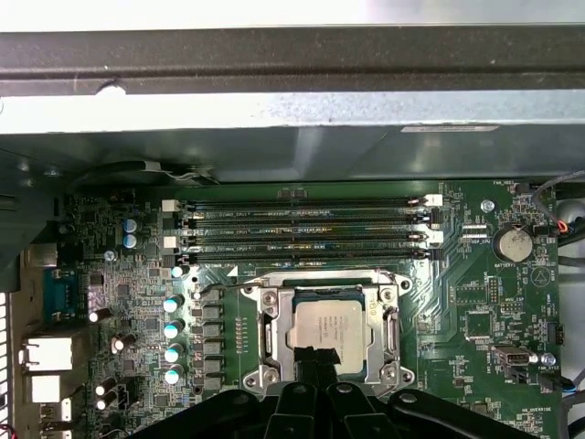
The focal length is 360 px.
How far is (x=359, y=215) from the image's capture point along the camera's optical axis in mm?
216

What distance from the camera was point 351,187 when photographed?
21.6 cm

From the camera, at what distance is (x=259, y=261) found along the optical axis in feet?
0.703

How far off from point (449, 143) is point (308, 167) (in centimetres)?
6.7

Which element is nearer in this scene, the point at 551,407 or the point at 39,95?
the point at 39,95

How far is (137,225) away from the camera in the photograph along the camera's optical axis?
20.8cm

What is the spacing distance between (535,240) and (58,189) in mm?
268

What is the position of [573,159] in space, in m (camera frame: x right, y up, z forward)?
(0.129, 0.030, 0.164)

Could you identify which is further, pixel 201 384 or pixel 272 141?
pixel 201 384

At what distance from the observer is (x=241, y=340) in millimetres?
215

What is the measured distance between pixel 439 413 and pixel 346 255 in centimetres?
12.1

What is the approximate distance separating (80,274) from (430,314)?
0.693 feet

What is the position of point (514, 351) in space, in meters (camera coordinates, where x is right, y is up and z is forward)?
(0.129, -0.074, 0.208)

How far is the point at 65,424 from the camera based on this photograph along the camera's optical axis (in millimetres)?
199

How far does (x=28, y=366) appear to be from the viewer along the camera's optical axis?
0.603 ft

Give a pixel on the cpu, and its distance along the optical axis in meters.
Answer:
(329,323), 0.208 meters

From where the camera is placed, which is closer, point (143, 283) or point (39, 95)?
point (39, 95)

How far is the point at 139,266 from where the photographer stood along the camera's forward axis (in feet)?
0.706
